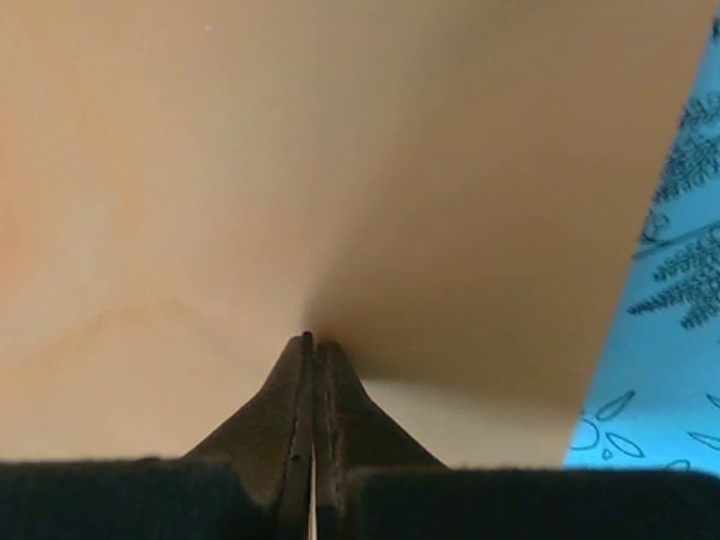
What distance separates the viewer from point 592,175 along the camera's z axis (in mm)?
105

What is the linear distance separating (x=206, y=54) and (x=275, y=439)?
78 millimetres

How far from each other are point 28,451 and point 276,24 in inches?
7.99

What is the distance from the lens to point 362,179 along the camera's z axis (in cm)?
12.5

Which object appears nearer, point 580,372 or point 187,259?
point 580,372

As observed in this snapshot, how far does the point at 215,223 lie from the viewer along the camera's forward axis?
0.147 metres

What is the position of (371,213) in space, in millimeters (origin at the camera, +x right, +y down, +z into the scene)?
(2, -11, 127)

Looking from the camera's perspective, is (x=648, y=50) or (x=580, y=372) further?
(x=580, y=372)

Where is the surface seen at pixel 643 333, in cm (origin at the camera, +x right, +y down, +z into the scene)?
(4.7, 1.0, 11.3)

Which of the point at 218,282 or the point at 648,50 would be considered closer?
the point at 648,50

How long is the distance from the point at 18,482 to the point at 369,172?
97 millimetres

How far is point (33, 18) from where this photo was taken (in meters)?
0.145

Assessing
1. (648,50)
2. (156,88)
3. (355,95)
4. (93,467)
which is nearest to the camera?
(93,467)

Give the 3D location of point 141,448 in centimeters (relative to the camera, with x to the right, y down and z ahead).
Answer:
(-6.8, 5.5, 20.4)

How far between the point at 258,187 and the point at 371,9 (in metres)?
0.044

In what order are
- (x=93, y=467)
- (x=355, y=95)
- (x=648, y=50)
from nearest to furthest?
(x=93, y=467), (x=648, y=50), (x=355, y=95)

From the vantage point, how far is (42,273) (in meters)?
0.189

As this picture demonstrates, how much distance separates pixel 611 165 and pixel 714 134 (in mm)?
14

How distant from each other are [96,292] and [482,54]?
0.124m

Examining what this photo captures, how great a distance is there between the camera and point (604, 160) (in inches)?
4.07

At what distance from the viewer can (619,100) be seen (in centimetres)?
9.9

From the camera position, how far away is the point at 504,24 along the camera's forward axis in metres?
0.101

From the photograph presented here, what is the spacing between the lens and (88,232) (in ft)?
0.558
